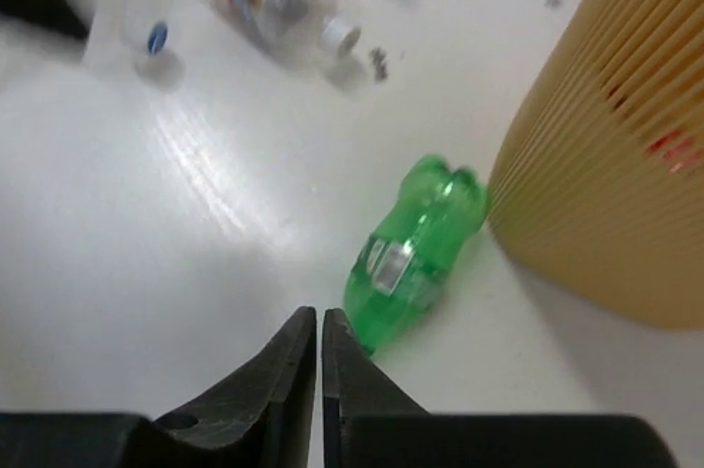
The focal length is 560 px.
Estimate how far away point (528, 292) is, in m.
0.411
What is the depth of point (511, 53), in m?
0.464
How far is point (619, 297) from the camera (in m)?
0.367
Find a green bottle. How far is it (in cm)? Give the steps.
Location: (402, 268)
Edge pixels: (373, 233), (448, 277)
Size in the image = sqrt((448 - 373)^2 + (277 - 233)^2) = 87 px
True size ≈ 5.7 cm
Distance = focal length * true size / size in the image = 560 * 5.7 / 87 = 36.7 cm
